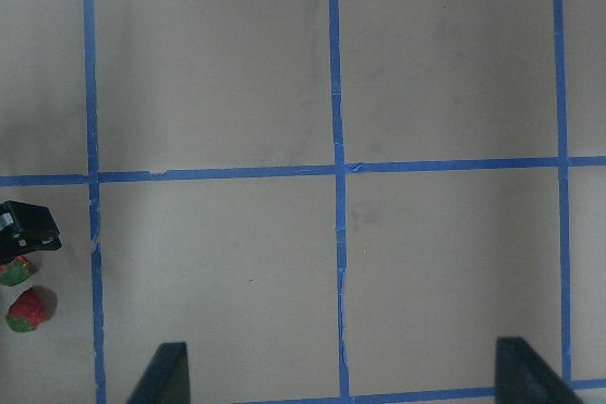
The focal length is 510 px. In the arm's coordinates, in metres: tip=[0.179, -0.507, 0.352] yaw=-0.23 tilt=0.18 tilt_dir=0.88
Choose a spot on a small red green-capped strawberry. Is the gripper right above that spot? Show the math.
Small red green-capped strawberry: pixel (26, 315)
Going straight down, the gripper lands at: (289, 246)
Offset right in the picture ≈ -0.247 m
Offset up in the picture ≈ -0.056 m
Picture right, in the arm's axes = (cos(yaw), sin(yaw)) = (cos(-0.23), sin(-0.23)) = (0.974, -0.228)
Picture up, in the arm's axes = (-sin(yaw), cos(yaw)) = (0.228, 0.974)
Move = offset right × picture right + offset up × picture up = -0.247 × (0.974, -0.228) + (-0.056) × (0.228, 0.974) = (-0.253, 0.002) m
Goal = tip + move = (0.179, -0.507) + (-0.253, 0.002) = (-0.074, -0.505) m
Distance to move = √((-0.253)² + 0.002²) = 0.253 m
Lined up (within 0.02 m)? 0.253 ≥ 0.02, so no
